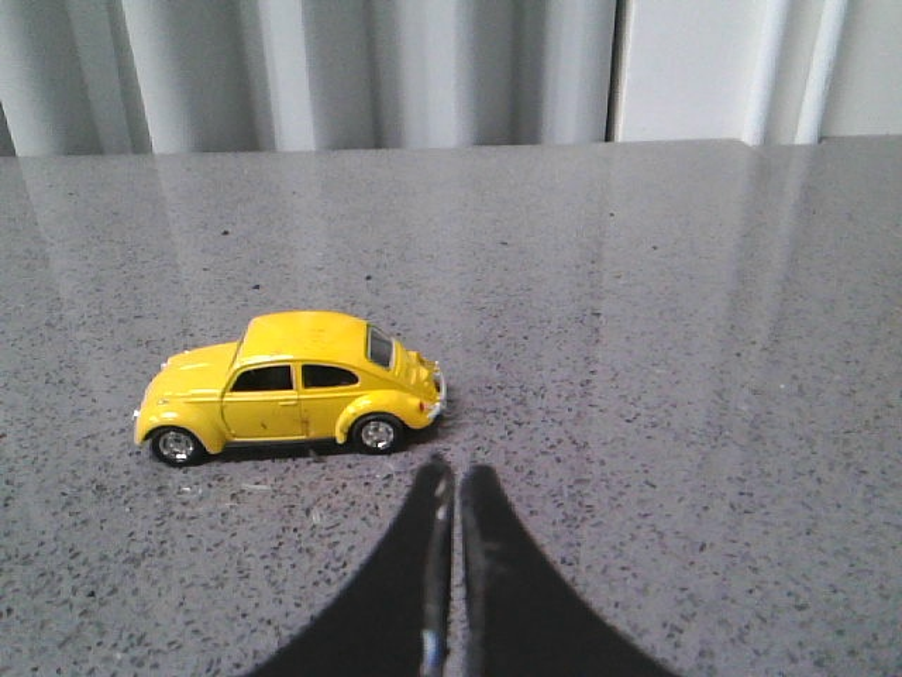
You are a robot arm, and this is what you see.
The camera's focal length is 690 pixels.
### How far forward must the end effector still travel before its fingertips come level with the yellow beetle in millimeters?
115 mm

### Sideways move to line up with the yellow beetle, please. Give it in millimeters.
Left by 48 mm

